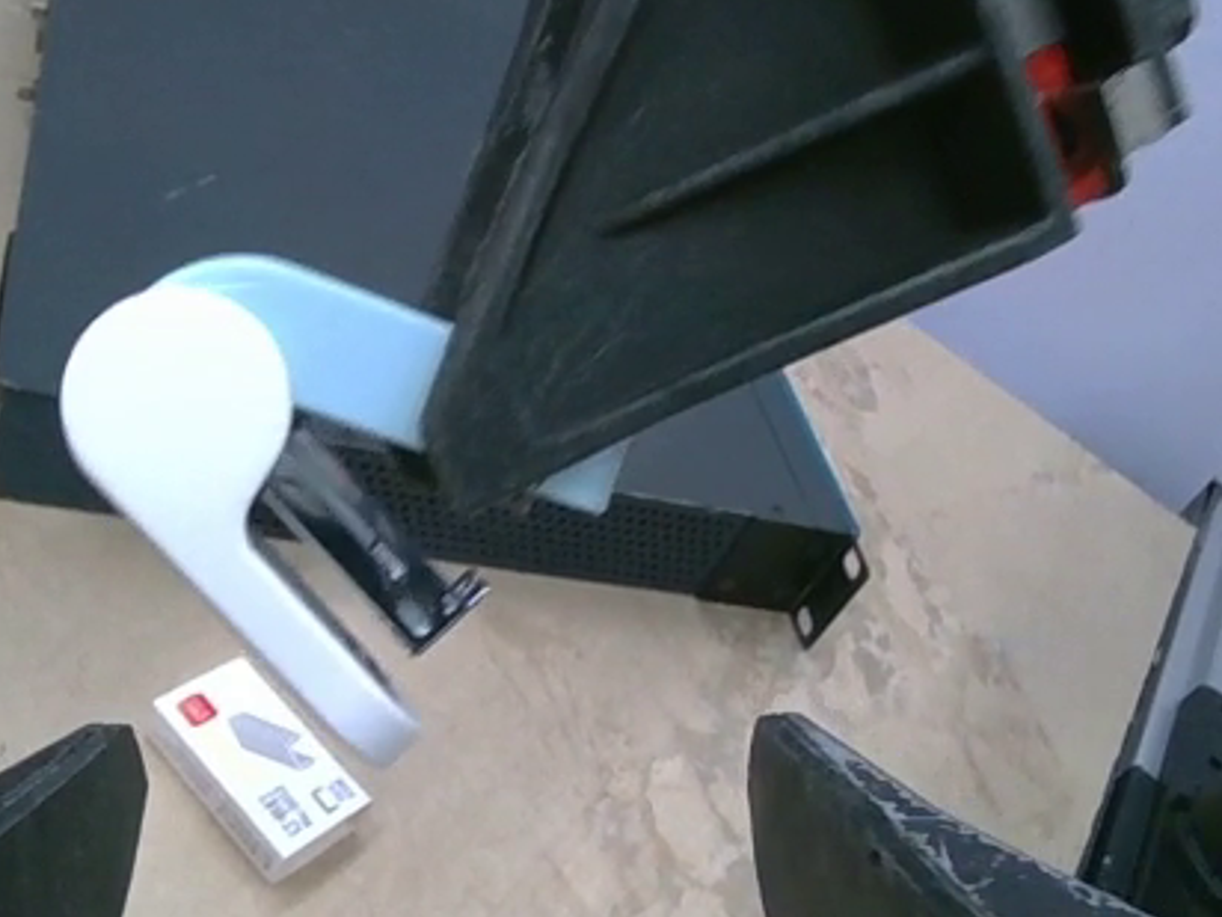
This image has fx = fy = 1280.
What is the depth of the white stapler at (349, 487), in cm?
15.1
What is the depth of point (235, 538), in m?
0.146
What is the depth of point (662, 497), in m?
0.421
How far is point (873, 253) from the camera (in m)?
0.156
